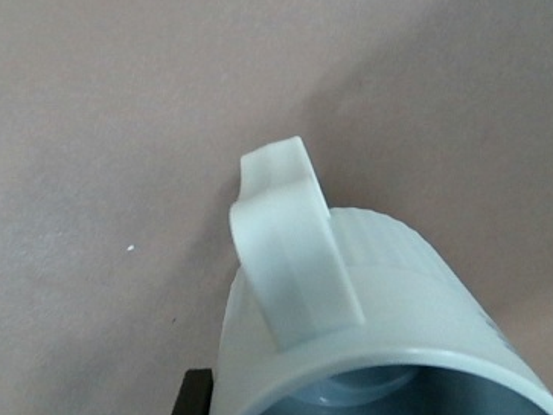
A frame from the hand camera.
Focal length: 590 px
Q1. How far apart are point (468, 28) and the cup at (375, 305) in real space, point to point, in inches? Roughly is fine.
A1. approximately 4 inches

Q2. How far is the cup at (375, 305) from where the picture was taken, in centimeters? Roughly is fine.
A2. approximately 13 centimeters

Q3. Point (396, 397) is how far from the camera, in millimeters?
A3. approximately 203 millimeters

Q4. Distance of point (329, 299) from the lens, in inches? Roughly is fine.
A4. approximately 5 inches

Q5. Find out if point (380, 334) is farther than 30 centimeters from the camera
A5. no

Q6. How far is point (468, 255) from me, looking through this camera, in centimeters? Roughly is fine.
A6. approximately 21 centimeters

